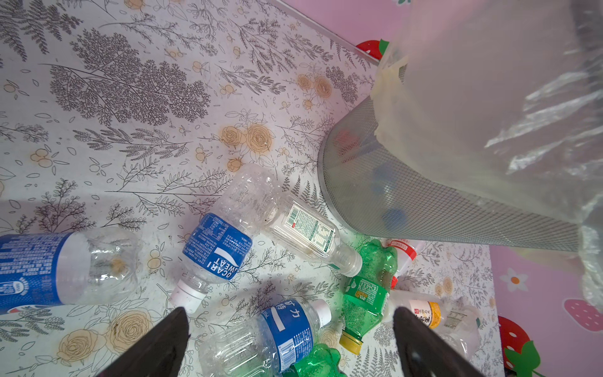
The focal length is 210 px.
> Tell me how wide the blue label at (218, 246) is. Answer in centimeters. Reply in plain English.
Measured across, the blue label at (218, 246) comes to 6 cm.
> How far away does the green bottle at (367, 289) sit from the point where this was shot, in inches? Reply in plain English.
Along the camera's viewing axis, the green bottle at (367, 289) is 12 in out.
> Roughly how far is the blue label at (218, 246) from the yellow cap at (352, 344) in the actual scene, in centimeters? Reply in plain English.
Going straight from the blue label at (218, 246) to the yellow cap at (352, 344) covers 24 cm.
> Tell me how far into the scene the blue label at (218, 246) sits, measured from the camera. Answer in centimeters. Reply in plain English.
From where the picture was taken, the blue label at (218, 246) is about 21 cm away.
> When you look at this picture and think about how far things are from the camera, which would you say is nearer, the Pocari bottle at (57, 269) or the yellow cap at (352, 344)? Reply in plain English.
Of the Pocari bottle at (57, 269) and the yellow cap at (352, 344), the camera is closer to the Pocari bottle.
